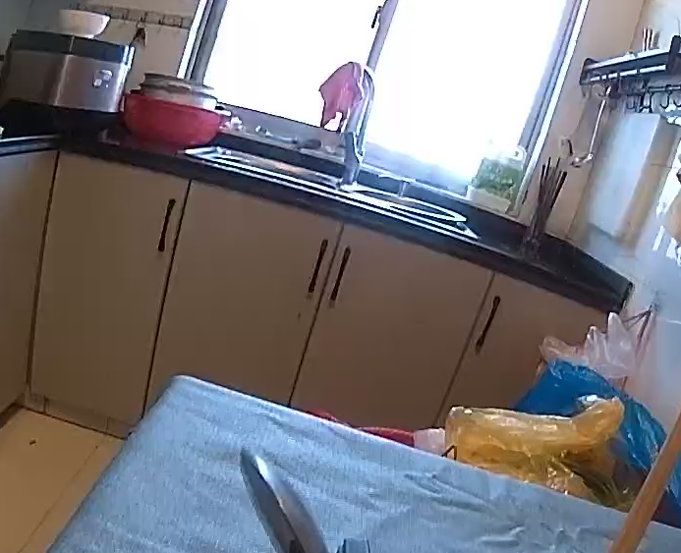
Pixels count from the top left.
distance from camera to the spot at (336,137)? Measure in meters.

Roughly 1.879 m from the viewpoint.

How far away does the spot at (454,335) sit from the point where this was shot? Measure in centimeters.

About 142.4 cm from the camera.

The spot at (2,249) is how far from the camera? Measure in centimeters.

120.9 cm or so.

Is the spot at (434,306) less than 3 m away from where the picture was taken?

Yes

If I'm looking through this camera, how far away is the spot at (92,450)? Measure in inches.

I'd say 56.7 in.

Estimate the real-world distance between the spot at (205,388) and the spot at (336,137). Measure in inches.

Looks like 59.3 in.

